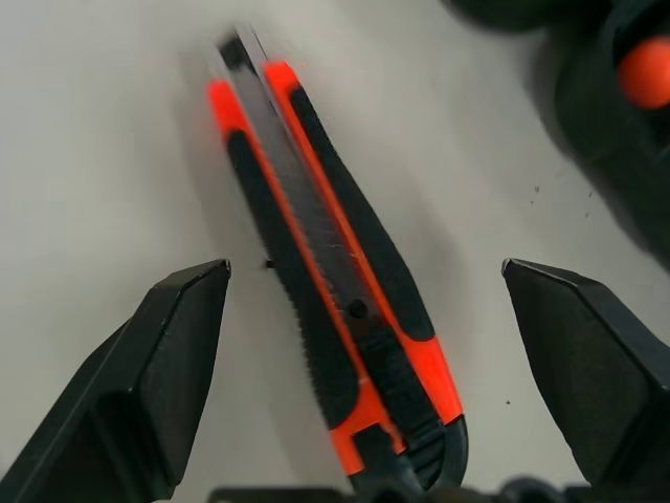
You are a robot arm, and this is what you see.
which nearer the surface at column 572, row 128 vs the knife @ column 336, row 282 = The knife @ column 336, row 282.
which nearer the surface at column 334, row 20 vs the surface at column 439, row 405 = The surface at column 439, row 405.
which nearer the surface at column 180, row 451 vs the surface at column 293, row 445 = The surface at column 180, row 451.
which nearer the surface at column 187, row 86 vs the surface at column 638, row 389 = The surface at column 638, row 389.
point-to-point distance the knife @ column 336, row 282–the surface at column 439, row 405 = 3.8 centimetres.
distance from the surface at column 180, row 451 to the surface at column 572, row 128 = 14.9 centimetres.
